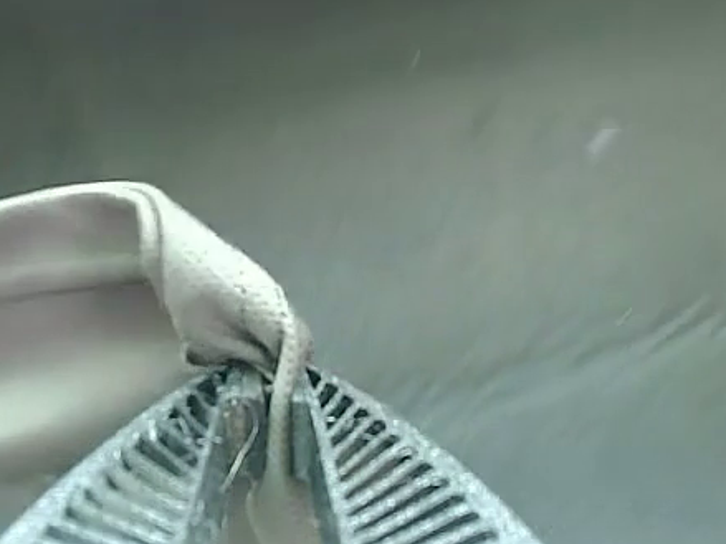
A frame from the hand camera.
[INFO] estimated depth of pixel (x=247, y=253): 28cm
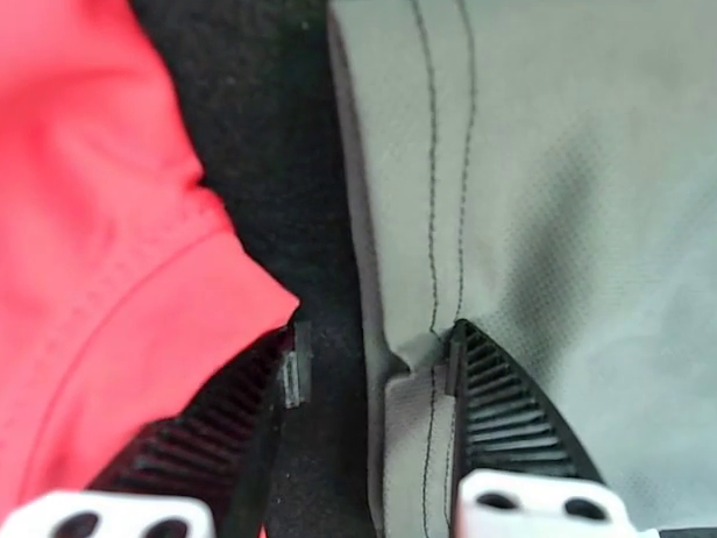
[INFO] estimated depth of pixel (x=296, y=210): 13cm
